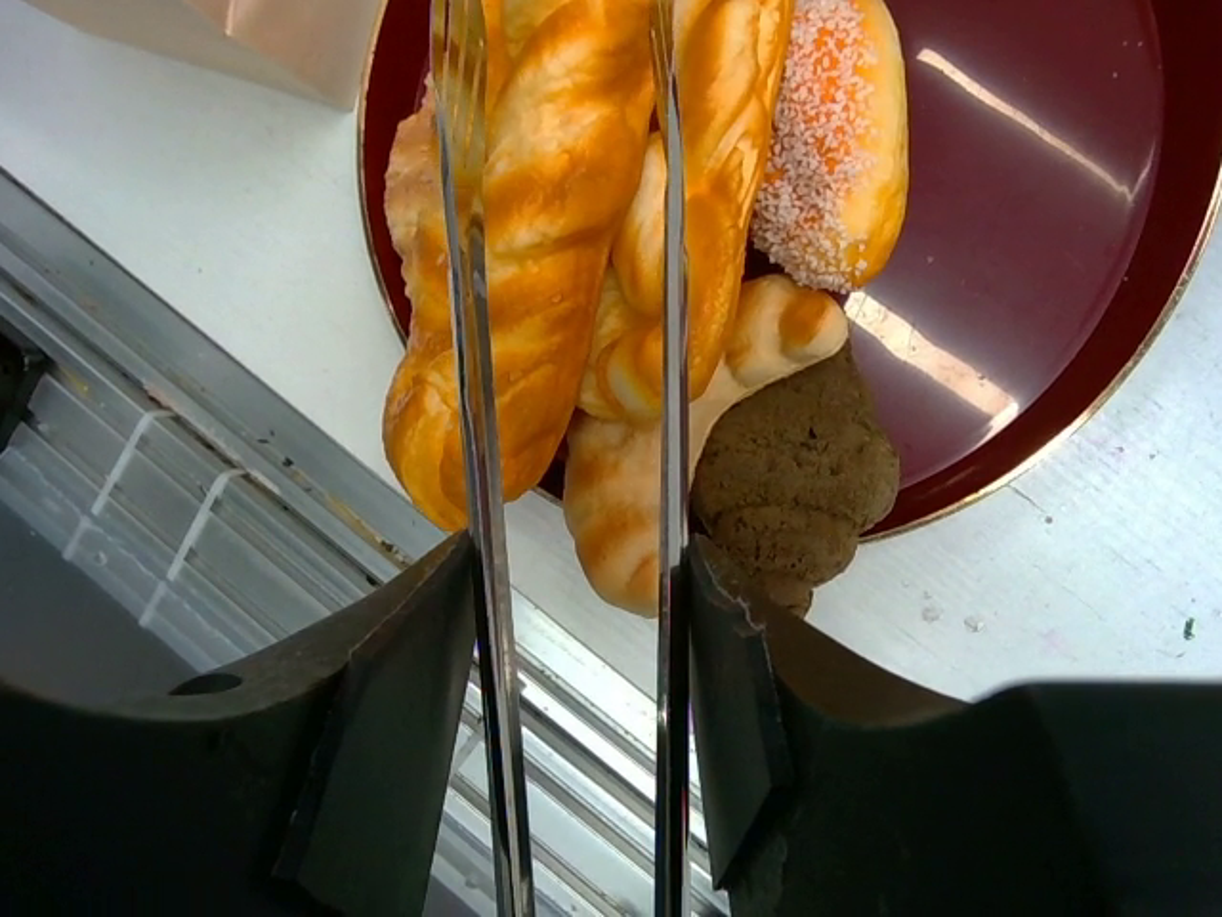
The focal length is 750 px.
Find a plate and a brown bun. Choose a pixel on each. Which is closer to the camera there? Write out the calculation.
Plate: pixel (1070, 287), depth: about 26.4 cm
Brown bun: pixel (793, 469), depth: about 23.9 cm
Comparison: 23.9 < 26.4
Closer: brown bun
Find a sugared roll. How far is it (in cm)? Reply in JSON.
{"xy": [841, 132], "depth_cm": 19.3}
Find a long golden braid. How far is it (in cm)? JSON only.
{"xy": [554, 172], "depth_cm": 18.4}
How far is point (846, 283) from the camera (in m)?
0.213
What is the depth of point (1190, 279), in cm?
25.9
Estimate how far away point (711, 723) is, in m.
0.104
